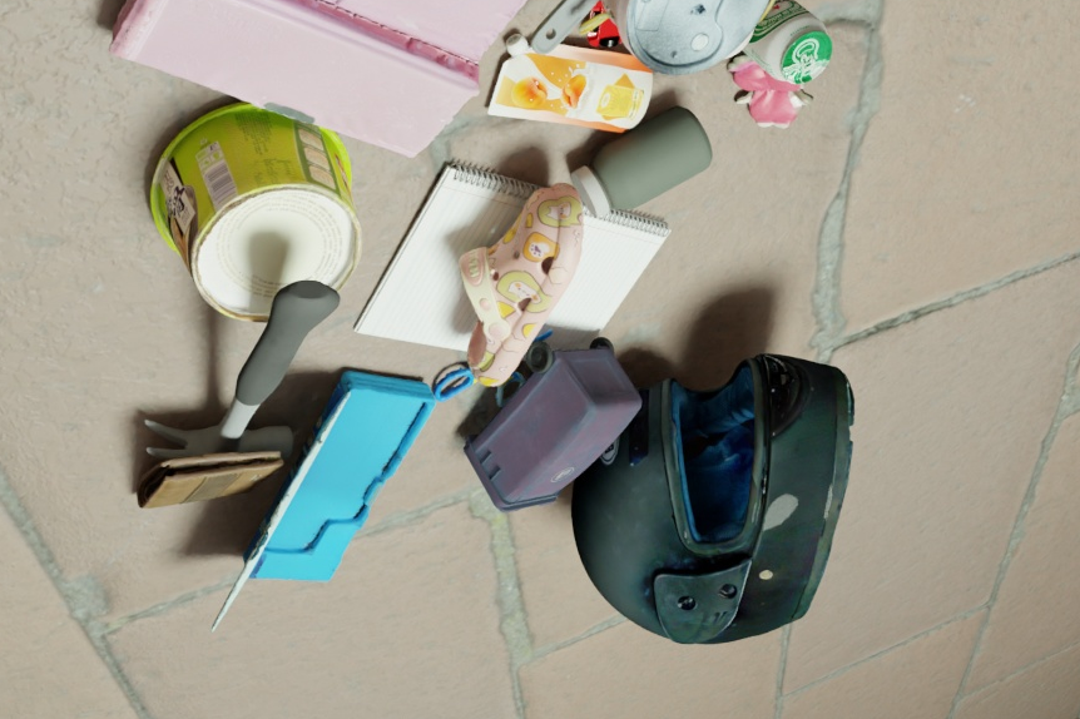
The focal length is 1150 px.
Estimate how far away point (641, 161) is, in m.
0.917
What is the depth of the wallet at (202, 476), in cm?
96.5
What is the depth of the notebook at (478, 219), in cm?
100.7
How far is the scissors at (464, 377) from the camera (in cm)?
106.4
